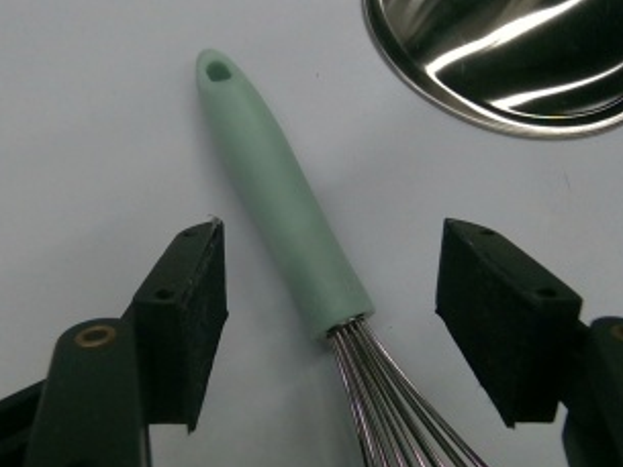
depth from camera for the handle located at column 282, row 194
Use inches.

5.8 inches, roughly.

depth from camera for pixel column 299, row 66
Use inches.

7.7 inches, roughly.

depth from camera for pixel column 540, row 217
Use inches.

7.0 inches, roughly.

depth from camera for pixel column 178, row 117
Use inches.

7.2 inches, roughly.

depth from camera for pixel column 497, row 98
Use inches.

7.7 inches, roughly.

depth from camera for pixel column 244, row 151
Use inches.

6.2 inches, roughly.

